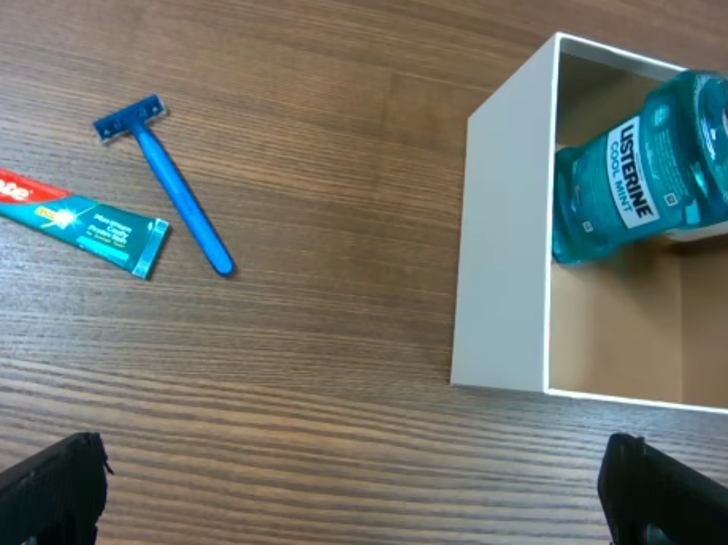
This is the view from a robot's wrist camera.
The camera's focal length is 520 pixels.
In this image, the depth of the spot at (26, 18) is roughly thirty centimetres.
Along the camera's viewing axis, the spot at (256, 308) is thirty centimetres out.
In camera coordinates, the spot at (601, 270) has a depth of thirty-seven centimetres.
